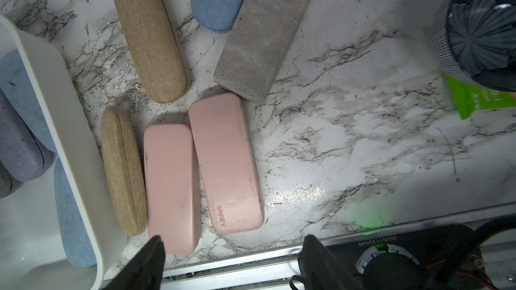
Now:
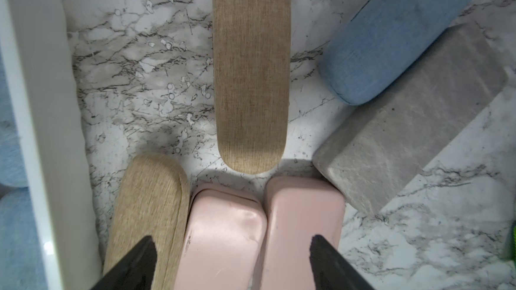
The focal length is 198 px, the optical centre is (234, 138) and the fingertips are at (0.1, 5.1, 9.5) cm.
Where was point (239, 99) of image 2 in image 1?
[141, 55]
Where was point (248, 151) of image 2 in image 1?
[158, 85]
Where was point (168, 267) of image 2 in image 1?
[130, 170]
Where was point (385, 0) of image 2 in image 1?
out of view
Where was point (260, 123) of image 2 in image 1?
[158, 64]
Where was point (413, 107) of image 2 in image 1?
[255, 10]
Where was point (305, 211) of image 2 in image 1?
[210, 113]
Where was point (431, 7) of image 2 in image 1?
out of view
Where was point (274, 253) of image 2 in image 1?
[201, 150]
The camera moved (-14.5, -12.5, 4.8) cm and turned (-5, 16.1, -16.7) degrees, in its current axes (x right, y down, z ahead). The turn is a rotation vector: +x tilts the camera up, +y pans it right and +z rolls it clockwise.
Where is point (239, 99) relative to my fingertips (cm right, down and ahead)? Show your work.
Match in image 1: (141, 55)
Lens distortion: small
With the camera's turn undone = (141, 55) rotated by (5, -16.1, 16.7) degrees = (94, -23)
Disparity in x = 94 - 239 = -145 px
Pixels from centre = 94 - 234 = -140 px
Depth = (focal length * move right - pixels from centre * move ahead) / disparity = (198 * (-14.5) - (-140) * 4.8) / (-145) = (-2871 - (-672)) / (-145) = -2199 / (-145) = 15.2 cm
Right of the camera ~ 0.4 cm
Down from the camera ~ -2.8 cm
From the fingertips = (right, down, depth) - fingertips = (0.4, -2.8, 15.2) - (0.1, 5.1, 9.5) = (0.3, -7.9, 5.7) cm
Is that point where the fingertips would close? no
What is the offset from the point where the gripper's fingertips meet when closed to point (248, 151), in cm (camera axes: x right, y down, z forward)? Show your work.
Match in image 1: (158, 85)
Lens distortion: small
With the camera's turn undone = (158, 85) rotated by (5, -16.1, 16.7) degrees = (107, 23)
Disparity in x = 107 - 248 = -141 px
Pixels from centre = 107 - 234 = -127 px
Depth = (focal length * move right - pixels from centre * move ahead) / disparity = (198 * (-14.5) - (-127) * 4.8) / (-141) = (-2871 - (-609.6)) / (-141) = -2261.4 / (-141) = 16.0 cm
Right of the camera ~ 1.1 cm
Down from the camera ~ 0.9 cm
From the fingertips = (right, down, depth) - fingertips = (1.1, 0.9, 16.0) - (0.1, 5.1, 9.5) = (1.0, -4.2, 6.5) cm
Is that point where the fingertips would close? no
